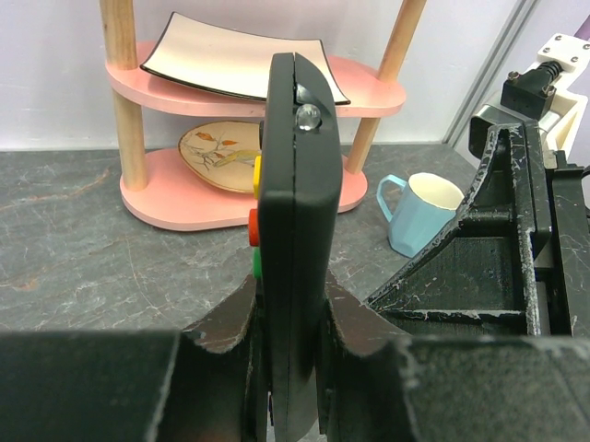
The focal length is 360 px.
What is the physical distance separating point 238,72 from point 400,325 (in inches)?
14.44

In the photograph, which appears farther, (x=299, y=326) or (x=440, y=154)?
(x=440, y=154)

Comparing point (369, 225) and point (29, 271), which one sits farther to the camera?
point (369, 225)

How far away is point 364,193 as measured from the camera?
0.607 m

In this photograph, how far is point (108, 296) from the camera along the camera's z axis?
40.0 cm

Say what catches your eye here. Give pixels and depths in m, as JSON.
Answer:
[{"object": "slim black rectangular remote control", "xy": [294, 184], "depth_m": 0.054}]

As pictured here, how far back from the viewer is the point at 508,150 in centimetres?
14.2

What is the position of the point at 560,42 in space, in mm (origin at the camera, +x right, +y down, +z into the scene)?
(132, -91, 182)

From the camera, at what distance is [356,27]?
643mm

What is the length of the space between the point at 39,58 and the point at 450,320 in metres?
0.617

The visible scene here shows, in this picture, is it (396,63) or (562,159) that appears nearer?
(562,159)

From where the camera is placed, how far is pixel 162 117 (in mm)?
614

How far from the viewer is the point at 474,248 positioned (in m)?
0.138

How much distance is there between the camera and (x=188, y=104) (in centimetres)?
36.5

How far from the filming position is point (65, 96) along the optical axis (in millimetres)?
541

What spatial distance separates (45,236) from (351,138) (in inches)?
23.79

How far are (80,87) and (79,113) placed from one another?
4.3 centimetres

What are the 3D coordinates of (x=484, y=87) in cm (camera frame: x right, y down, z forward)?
(42.6, -31.1, 83.0)
